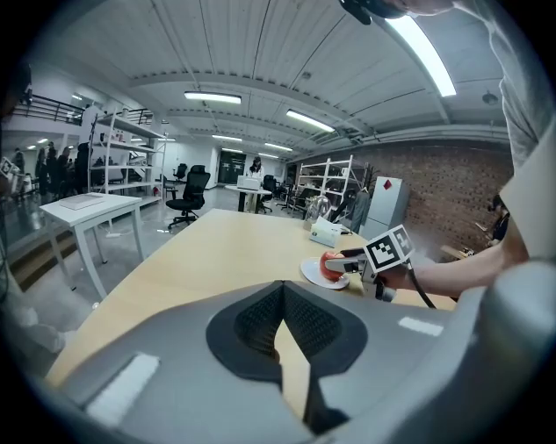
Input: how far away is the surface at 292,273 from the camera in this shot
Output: 0.36m.
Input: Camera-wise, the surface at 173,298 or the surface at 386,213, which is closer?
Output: The surface at 173,298.
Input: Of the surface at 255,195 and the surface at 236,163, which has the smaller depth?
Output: The surface at 255,195.
